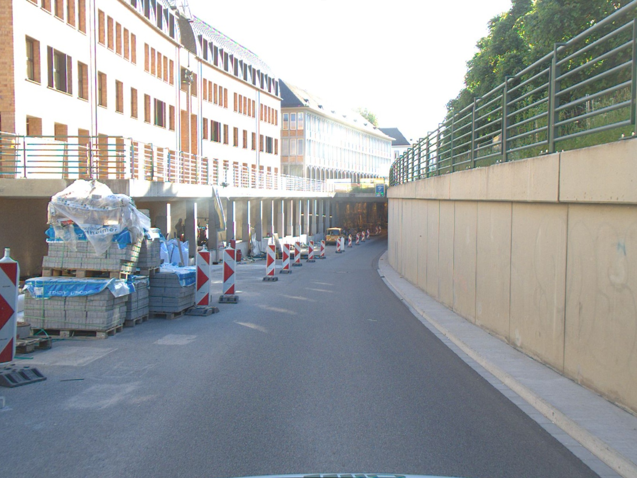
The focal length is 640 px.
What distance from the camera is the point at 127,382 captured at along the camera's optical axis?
6.65 m

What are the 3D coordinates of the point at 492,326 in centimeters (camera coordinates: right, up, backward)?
(266, -127, -984)

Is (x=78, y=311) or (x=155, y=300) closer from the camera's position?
(x=78, y=311)

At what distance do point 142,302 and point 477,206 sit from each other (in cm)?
588

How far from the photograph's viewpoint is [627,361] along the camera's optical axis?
550cm

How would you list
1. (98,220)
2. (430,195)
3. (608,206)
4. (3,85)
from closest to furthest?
(608,206) < (98,220) < (430,195) < (3,85)

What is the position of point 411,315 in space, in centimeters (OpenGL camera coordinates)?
(186, -145, -1283)

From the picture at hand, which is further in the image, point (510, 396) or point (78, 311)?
point (78, 311)

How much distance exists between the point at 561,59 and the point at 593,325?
298cm

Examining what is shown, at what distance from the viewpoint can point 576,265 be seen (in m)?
6.59

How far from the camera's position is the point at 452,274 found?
1298 centimetres

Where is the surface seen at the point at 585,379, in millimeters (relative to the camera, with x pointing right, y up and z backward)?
(2629, -1322, -6326)

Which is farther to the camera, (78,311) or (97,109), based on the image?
(97,109)

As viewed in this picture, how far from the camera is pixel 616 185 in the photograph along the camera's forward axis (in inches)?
216

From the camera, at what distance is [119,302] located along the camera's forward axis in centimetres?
973

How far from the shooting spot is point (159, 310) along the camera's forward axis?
38.2 feet

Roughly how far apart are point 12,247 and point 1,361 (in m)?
15.8

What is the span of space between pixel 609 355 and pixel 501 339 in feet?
11.0

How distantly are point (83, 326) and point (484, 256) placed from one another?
6240 mm

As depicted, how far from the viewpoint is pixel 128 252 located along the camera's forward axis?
10037mm

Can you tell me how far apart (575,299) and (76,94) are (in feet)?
118

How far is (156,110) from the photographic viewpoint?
52658 millimetres

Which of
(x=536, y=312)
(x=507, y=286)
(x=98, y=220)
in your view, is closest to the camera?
(x=536, y=312)
